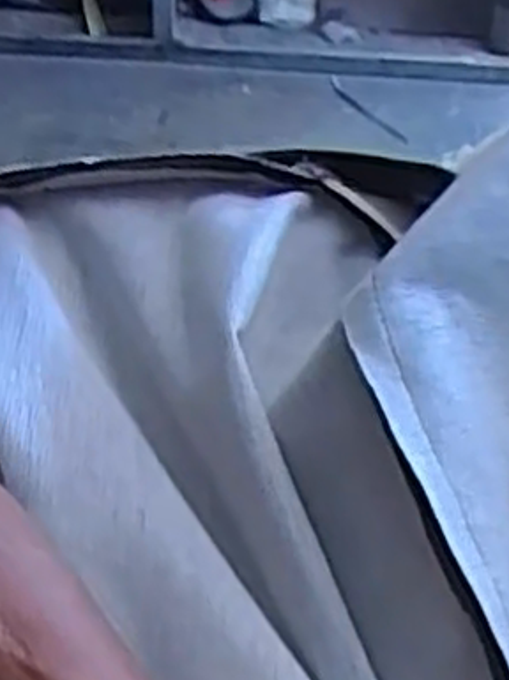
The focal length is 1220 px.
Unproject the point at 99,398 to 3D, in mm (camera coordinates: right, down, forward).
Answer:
(-61, 23, 474)

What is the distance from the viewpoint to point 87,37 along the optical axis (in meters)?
1.792

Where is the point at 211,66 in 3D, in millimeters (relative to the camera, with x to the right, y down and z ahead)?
(-65, -405, 1827)

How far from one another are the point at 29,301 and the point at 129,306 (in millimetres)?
43

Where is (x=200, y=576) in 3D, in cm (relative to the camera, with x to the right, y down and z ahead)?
(-1.8, 8.1, 41.2)

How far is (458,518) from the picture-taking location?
38.8 centimetres

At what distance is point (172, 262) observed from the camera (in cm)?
50.3

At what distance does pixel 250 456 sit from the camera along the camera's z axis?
0.433m

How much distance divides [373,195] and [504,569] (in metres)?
0.182

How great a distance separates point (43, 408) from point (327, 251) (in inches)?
5.26

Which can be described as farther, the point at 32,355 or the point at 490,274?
the point at 32,355

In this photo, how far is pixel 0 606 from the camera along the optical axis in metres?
0.342

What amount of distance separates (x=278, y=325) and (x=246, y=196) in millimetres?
60

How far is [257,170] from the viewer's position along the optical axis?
0.519 metres

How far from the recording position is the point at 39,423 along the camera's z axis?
1.512ft

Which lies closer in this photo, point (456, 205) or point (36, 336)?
point (456, 205)

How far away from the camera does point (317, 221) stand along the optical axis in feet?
1.659

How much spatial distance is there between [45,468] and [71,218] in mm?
150

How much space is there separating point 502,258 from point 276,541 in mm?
126

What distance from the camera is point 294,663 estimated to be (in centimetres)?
39.5
